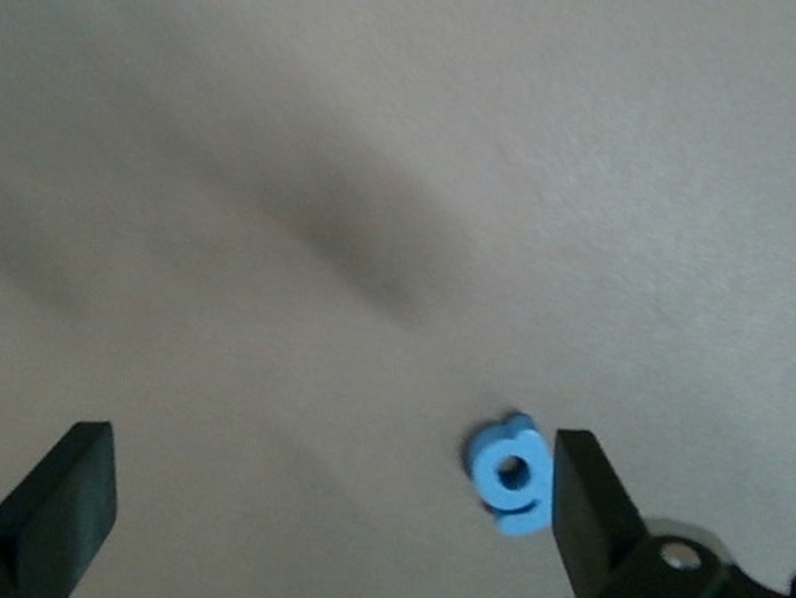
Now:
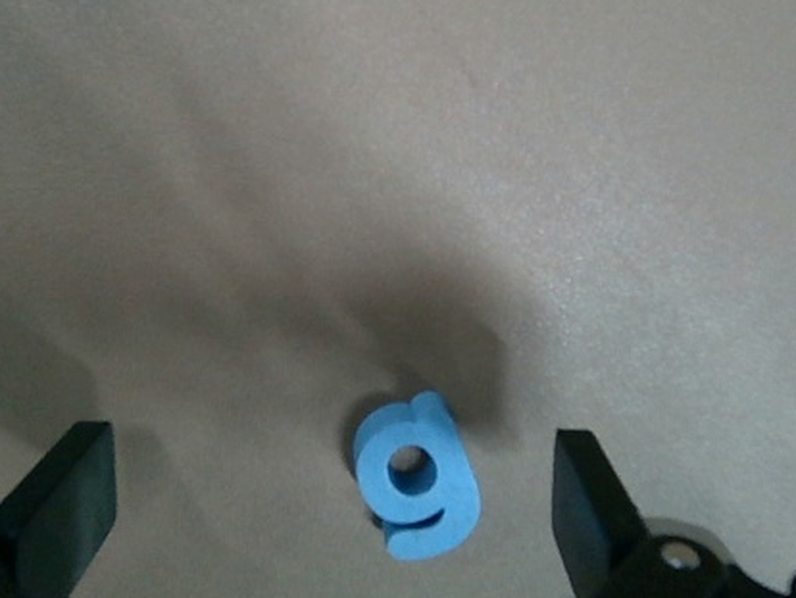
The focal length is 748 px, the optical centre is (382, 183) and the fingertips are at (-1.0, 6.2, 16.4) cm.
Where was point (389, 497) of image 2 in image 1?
[497, 491]
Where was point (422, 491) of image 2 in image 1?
[520, 487]
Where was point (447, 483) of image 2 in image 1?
[538, 481]
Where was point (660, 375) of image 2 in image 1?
[687, 381]
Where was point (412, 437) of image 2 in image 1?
[512, 449]
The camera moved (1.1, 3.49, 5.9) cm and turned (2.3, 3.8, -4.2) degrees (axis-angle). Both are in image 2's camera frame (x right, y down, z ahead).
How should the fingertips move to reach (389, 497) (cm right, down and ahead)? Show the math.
Match in image 1: (497, 491)
Lens distortion: small
Without the rotation = (497, 491) rotated by (-2.3, -3.8, 4.2) degrees = (424, 530)
Parallax in x = 424 − 389 = 35 px
Pixels from centre = 424 − 382 = 42 px
Depth = (focal length × move right − pixels from centre × move ahead) / parallax = (748 × 1.1 − 42 × 5.9) / 35 = (822.8 − 247.8) / 35 = 575 / 35 = 16.4 cm
Right of the camera = (x − centre x) × depth / focal length = (389 − 382) × 16.4 / 748 = 0.2 cm
Down from the camera = (y − centre y) × depth / focal length = (497 − 183) × 16.4 / 748 = 6.9 cm
From the fingertips = (right, down, depth) − fingertips = (0.2, 6.9, 16.4) − (-1.0, 6.2, 16.4) = (1.2, 0.7, 0.0) cm
Between the fingers? yes
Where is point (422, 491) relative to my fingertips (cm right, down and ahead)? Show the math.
Match in image 1: (520, 487)
Lens distortion: small, but the parallax is too slight for a reliable depth
Depth ≈ 15.6 cm
Right of the camera = (x − centre x) × depth / focal length = (422 − 382) × 15.6 / 748 = 0.8 cm
Down from the camera = (y − centre y) × depth / focal length = (491 − 183) × 15.6 / 748 = 6.4 cm
From the fingertips = (right, down, depth) − fingertips = (0.8, 6.4, 15.6) − (-1.0, 6.2, 16.4) = (1.8, 0.2, -0.8) cm
Between the fingers? yes
